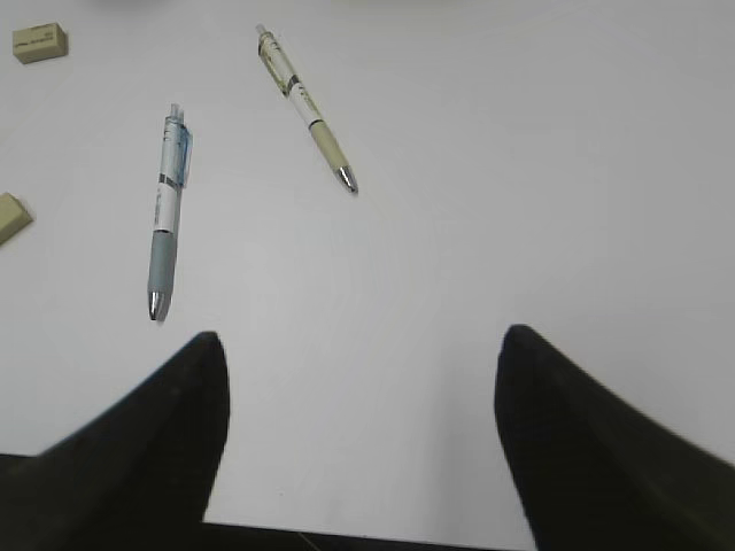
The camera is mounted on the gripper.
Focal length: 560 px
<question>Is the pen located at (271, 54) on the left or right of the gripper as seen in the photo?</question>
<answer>left</answer>
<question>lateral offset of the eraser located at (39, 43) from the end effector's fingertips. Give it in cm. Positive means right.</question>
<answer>-21.8</answer>
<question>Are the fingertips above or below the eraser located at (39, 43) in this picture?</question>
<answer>below</answer>
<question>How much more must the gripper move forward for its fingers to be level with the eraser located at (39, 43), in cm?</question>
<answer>32.4</answer>
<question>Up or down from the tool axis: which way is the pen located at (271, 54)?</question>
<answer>up</answer>
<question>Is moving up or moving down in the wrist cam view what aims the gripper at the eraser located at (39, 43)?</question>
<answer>up</answer>
